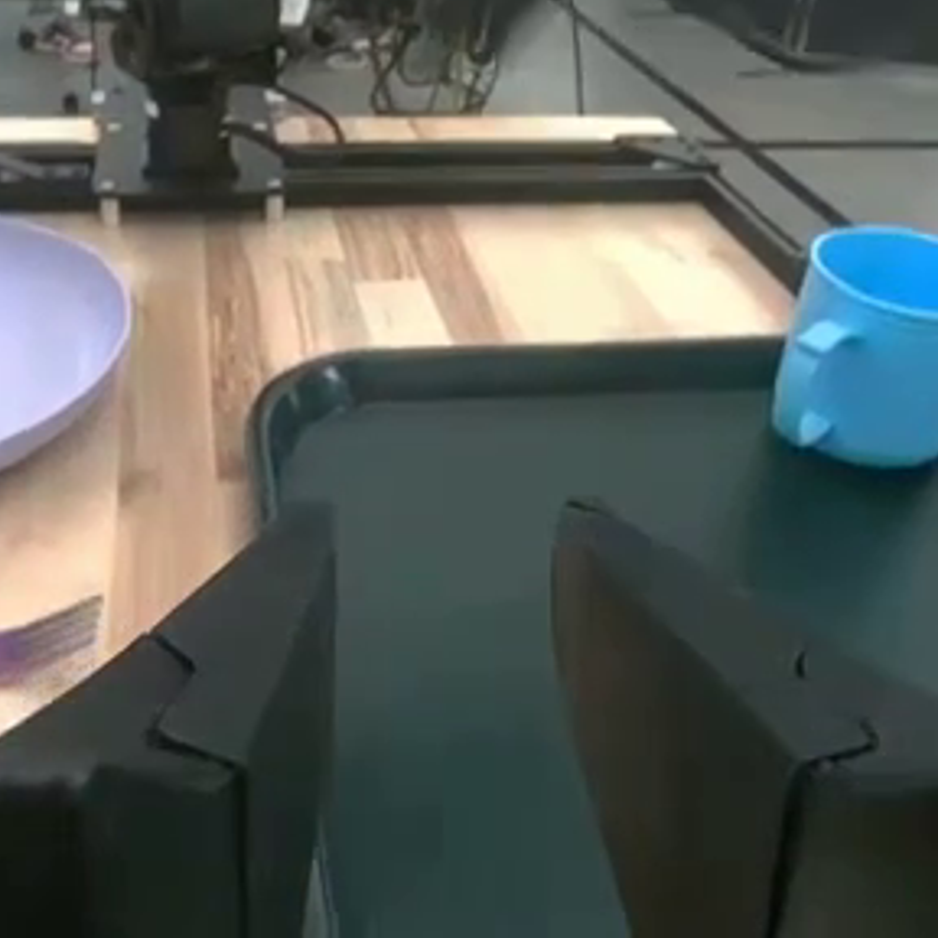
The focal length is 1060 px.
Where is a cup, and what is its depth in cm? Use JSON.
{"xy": [864, 346], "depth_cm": 46.2}
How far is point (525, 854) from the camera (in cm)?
32.1
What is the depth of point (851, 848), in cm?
5.4
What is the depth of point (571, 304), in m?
0.630
